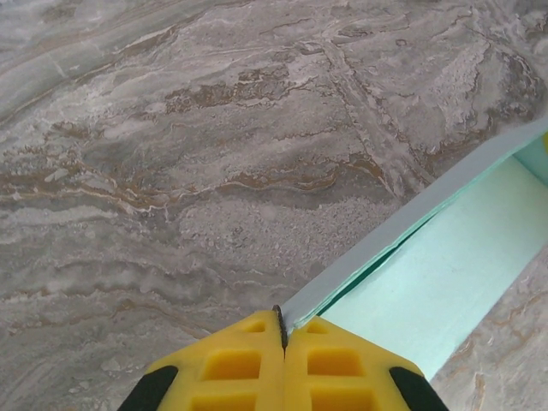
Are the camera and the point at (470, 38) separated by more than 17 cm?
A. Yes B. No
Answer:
A. Yes
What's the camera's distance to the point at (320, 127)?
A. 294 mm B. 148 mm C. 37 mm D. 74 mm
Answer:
A. 294 mm
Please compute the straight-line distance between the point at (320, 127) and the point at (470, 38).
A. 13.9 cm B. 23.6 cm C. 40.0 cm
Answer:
B. 23.6 cm
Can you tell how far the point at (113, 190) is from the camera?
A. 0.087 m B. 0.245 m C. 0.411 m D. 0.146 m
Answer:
B. 0.245 m
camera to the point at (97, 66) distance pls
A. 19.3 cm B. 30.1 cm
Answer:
B. 30.1 cm
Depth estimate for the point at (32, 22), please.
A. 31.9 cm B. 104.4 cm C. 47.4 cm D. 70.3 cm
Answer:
A. 31.9 cm
